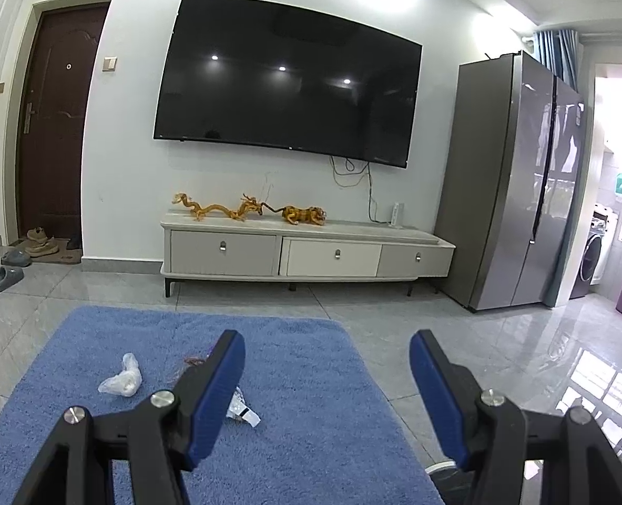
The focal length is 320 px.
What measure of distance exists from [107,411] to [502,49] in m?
3.23

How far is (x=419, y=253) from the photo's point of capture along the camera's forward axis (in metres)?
2.02

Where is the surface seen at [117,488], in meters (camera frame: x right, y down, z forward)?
(-0.222, 0.264, 0.239)

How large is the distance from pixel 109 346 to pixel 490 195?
2058 mm

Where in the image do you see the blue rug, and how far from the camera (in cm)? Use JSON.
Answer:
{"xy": [279, 446], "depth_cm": 36.0}

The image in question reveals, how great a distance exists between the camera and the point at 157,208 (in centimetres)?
174.7

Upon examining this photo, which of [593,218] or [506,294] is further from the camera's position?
[593,218]

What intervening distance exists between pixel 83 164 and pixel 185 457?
2.07 m

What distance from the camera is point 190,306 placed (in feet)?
5.21

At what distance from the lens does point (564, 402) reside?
1048 mm

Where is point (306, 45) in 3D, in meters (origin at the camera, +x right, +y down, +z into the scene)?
(-0.042, -1.201, 1.605)

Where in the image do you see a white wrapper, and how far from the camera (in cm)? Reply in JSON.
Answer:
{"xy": [241, 405], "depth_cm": 38.5}

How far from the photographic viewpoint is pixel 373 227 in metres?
2.09

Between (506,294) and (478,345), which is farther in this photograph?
(506,294)

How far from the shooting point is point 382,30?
1679mm

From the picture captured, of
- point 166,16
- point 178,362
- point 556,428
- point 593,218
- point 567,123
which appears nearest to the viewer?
point 556,428

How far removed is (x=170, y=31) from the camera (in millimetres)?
1419

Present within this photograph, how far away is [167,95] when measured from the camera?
1492 mm

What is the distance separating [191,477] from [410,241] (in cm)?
189.1

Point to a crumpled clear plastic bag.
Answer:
[122,375]
